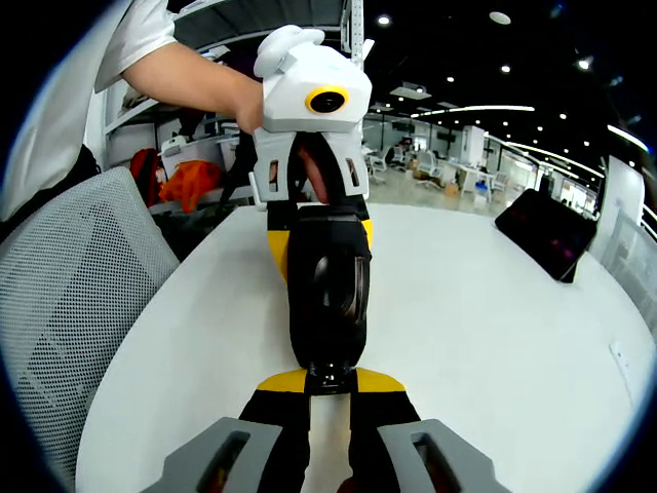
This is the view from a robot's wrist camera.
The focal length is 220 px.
Q1. I'd like the distance from the camera to the point at (390, 152).
[A] 4.79 m [B] 7.69 m [C] 12.33 m
A1. A

Q2. From this vantage point, how far off is the point at (169, 250)?
[A] 0.24 m [B] 0.12 m [C] 0.33 m [D] 0.17 m
A2. A

Q3. How far away from the viewer does the point at (397, 164) sit?
[A] 4.72 m [B] 2.56 m [C] 8.70 m
A3. A

Q4. I'd like the distance from the camera to the point at (385, 154).
[A] 4.83 m [B] 2.60 m
A4. A

Q5. How far are the point at (414, 187) and the point at (292, 199) from each other?
[A] 0.99 m [B] 2.00 m [C] 0.49 m [D] 4.04 m
A5. D

Q6. Please report the distance between the lens and the point at (389, 263).
[A] 0.25 m [B] 0.53 m
A6. A

